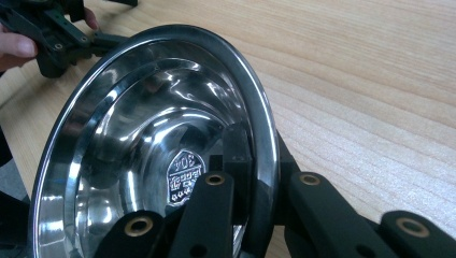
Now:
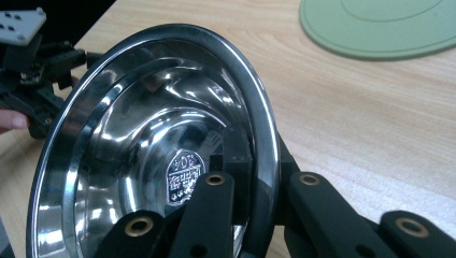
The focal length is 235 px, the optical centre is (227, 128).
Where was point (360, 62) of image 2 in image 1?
out of view
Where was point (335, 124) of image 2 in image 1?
[425, 59]
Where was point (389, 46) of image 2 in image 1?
out of view
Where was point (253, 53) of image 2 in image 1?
out of view
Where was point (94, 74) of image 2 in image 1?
moved
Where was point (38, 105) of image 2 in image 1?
[47, 29]
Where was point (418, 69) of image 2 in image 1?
out of view
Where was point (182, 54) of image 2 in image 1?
moved
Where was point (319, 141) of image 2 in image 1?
[402, 80]
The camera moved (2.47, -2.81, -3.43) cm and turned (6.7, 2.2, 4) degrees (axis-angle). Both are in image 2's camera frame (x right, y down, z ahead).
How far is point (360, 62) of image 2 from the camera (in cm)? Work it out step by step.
In image 1: out of view, so can't triangulate
Depth ≈ 19.2 cm
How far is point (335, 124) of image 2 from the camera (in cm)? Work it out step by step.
In image 1: (425, 59)
Lens distortion: small
Corrected for the turn = (425, 59) rotated by (-6.7, -2.2, -4) degrees = (401, 77)
Shift in x = 401 - 335 = 66 px
Pixels from centre = 401 - 227 = 174 px
Depth = (focal length * move right - pixels from centre * move ahead) / shift = (235 * 2.47 - 174 * (-3.43)) / 66 = (580.45 - (-596.82)) / 66 = 1177.27 / 66 = 17.8 cm
